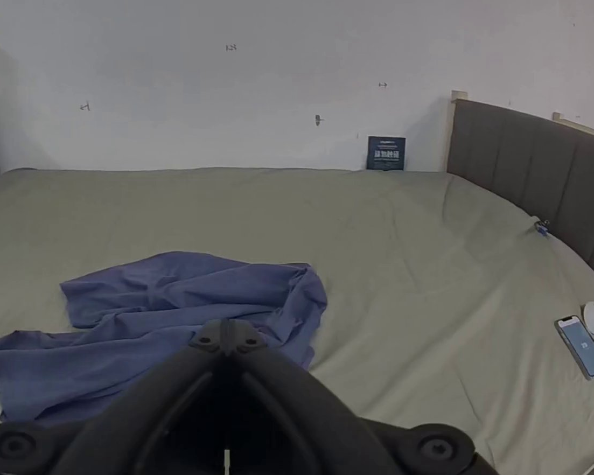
How far are the spot at (413, 266) and the spot at (352, 158) from each other, in m? Tell me briefly.
About 0.760 m, straight-line.
Depth comparison between the spot at (365, 68) and the spot at (98, 319): which is farther? Answer in a sentence.
The spot at (365, 68) is deeper.
Guess how far the spot at (222, 169) is from the lens. [m] Tell me briefly.
Roughly 1.085 m.
Please determine how far apart the spot at (226, 158) and the spot at (283, 190) are. [m] Tell me briefly.
Approximately 0.390 m.
Which one is closer to the lens, the spot at (283, 190) or the spot at (226, 158), in this image? Answer in a sentence.
The spot at (283, 190) is the nearer one.
